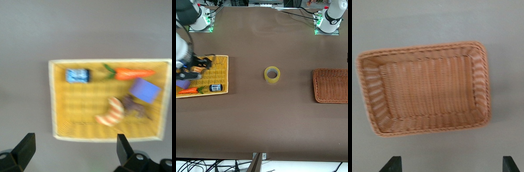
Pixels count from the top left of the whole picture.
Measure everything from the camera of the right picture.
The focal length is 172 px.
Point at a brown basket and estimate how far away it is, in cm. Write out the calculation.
Pixel: (422, 49)
Endpoints: (363, 95), (489, 82)
Size in pixels = √((489 - 363)² + (95 - 82)²) = 127 px
Actual size ≈ 34.0 cm
Distance from the camera = focal length × actual size / size in pixels = 172 × 34.0 / 127 = 46.0 cm
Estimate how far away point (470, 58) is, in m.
0.505
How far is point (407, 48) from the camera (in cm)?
43.7
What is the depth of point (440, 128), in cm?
49.7
